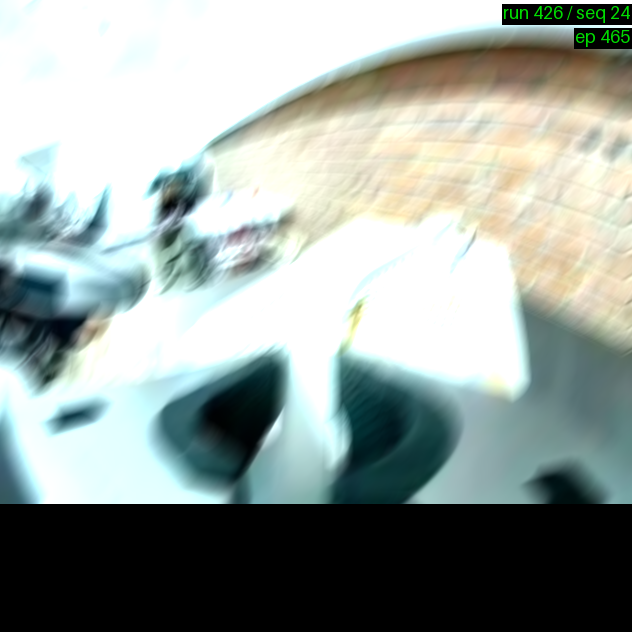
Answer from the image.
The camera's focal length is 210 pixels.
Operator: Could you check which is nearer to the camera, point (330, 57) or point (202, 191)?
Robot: point (330, 57)
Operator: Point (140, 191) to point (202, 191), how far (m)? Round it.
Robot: ~1.8 metres
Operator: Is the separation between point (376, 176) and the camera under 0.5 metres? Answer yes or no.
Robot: no
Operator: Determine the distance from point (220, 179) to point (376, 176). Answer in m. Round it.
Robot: ~2.7 metres
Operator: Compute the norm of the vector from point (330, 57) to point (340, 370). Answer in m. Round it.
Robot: ~0.9 metres
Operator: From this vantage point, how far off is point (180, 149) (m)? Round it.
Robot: ~3.1 metres
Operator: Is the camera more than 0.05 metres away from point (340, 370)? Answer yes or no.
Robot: yes
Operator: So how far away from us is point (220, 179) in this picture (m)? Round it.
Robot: ~2.8 metres
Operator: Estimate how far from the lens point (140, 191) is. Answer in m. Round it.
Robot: ~2.9 metres
